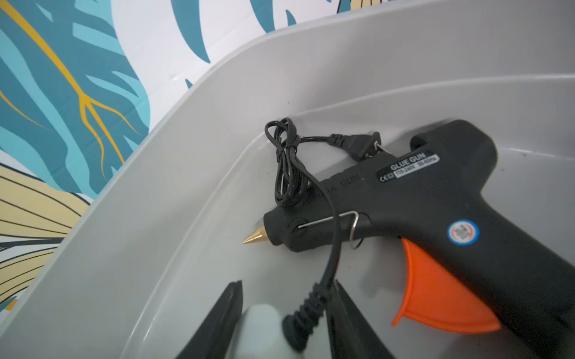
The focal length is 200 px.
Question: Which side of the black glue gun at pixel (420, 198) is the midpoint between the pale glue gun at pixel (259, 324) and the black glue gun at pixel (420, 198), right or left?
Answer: left

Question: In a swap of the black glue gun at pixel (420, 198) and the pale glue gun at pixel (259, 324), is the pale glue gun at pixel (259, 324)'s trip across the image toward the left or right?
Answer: right

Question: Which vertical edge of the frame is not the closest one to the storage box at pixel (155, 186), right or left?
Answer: right

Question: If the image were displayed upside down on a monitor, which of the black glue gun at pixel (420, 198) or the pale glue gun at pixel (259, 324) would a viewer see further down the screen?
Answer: the black glue gun

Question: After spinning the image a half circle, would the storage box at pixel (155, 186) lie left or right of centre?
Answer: right

